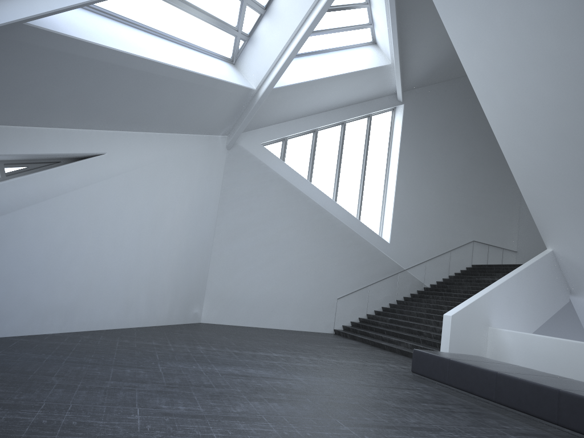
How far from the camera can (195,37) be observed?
12.3 m

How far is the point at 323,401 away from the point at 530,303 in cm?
1077

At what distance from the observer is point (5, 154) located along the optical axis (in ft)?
26.9

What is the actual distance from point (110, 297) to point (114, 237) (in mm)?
1320

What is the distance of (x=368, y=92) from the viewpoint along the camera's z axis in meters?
19.2

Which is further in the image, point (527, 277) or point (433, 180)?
point (433, 180)

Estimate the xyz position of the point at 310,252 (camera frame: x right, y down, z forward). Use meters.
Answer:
(0.66, 1.19, 18.07)

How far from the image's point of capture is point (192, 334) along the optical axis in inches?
479

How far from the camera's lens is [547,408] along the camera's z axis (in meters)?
6.50

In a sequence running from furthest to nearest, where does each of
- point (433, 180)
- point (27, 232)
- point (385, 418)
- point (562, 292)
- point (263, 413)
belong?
point (433, 180) → point (562, 292) → point (27, 232) → point (385, 418) → point (263, 413)

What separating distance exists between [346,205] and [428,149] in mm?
4828

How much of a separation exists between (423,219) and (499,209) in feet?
17.6

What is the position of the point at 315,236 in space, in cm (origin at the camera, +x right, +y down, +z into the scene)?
(83, 65, 1822)

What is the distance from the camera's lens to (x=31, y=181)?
28.2ft

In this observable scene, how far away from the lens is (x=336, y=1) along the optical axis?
15108 millimetres

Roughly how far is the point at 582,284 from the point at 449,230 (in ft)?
22.0

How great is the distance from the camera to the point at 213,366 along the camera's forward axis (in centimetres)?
809

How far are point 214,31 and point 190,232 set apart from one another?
5.46 metres

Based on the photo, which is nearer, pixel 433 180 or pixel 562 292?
pixel 562 292

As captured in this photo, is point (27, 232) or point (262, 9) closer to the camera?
point (27, 232)

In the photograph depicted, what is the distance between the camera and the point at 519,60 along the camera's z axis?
37.0 ft

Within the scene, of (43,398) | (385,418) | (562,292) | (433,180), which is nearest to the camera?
(43,398)

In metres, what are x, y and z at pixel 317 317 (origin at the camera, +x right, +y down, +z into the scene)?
(0.93, 3.52, 18.12)
